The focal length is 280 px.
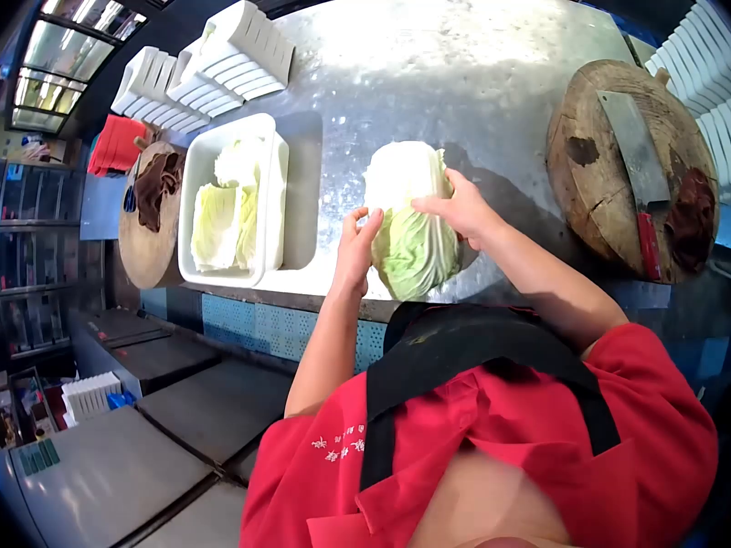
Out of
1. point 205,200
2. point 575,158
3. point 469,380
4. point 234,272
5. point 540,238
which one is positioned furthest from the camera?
point 234,272

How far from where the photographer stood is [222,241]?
52.8 cm

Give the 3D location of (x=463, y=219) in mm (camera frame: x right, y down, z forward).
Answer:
(116, -65, 316)

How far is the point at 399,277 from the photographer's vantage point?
1.281 feet

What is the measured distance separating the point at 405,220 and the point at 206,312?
1740mm

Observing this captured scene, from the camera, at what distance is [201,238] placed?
49.4 cm

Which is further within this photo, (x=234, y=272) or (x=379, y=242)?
(x=234, y=272)

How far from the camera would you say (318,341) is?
13.94 inches

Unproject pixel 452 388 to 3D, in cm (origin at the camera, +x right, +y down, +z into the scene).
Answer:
(7.2, 9.6, 21.4)

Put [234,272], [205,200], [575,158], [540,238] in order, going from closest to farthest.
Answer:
[575,158]
[540,238]
[205,200]
[234,272]

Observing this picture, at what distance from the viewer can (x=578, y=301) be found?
24.9cm

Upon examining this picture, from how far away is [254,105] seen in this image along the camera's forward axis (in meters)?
0.583

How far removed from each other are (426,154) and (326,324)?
0.904 feet

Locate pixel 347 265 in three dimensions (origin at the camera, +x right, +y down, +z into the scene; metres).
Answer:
(-0.023, -0.012, 0.363)

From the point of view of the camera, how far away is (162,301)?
1815 mm

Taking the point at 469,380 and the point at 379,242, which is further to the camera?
the point at 379,242

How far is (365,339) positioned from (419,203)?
1.070 meters

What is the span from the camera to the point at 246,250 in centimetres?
54.4

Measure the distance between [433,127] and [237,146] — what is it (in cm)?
41.1

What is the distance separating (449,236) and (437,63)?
0.375 meters

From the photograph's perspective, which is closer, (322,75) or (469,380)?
(469,380)

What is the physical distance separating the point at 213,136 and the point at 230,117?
161 millimetres

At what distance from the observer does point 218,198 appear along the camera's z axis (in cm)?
51.5
